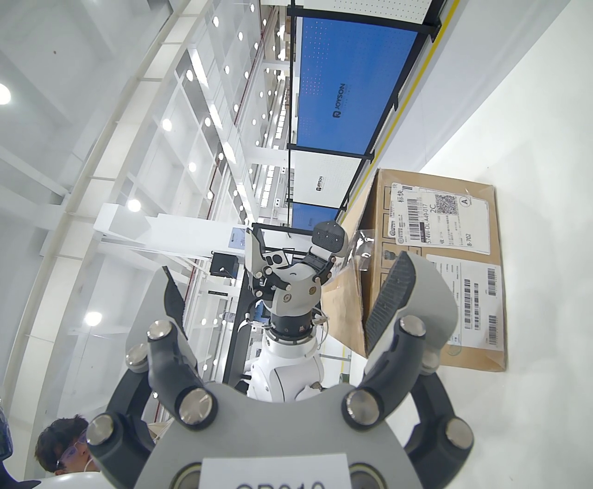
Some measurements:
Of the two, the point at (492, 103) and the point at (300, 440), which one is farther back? point at (492, 103)
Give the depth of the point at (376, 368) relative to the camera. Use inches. 2.6
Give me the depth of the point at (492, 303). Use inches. 10.0
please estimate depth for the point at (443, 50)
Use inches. 61.7
